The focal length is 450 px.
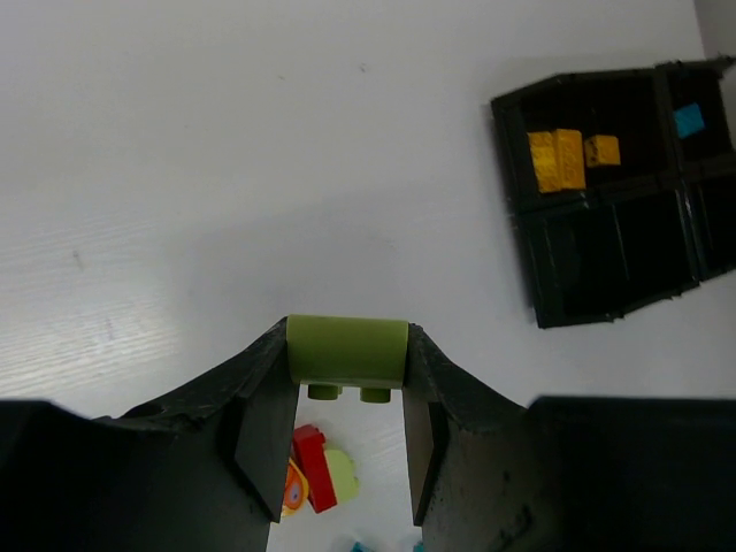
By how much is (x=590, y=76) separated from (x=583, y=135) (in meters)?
0.10

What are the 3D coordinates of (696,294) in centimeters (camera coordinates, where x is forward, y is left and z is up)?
(59.7, -43.9, -2.0)

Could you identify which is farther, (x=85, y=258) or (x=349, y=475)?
(x=349, y=475)

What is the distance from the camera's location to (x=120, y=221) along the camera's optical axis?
35.0cm

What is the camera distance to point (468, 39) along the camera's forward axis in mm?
479

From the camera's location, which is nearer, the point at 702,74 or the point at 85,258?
the point at 85,258

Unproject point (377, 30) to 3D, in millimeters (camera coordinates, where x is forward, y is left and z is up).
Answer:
(440, -9, 245)

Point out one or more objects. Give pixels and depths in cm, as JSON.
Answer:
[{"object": "tray", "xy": [598, 246], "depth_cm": 53.2}, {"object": "pale green lego", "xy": [346, 351], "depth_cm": 13.0}]

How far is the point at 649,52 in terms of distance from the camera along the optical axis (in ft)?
1.91

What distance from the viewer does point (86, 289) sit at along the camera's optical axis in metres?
0.34

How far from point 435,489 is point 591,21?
0.65 meters

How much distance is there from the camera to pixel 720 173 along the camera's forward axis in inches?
19.76

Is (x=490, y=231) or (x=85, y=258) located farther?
(x=490, y=231)

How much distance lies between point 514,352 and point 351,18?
375mm

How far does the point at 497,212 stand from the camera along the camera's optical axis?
0.48m

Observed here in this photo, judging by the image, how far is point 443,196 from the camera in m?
0.46

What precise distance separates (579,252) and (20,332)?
21.19 inches

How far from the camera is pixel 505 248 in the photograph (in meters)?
0.48
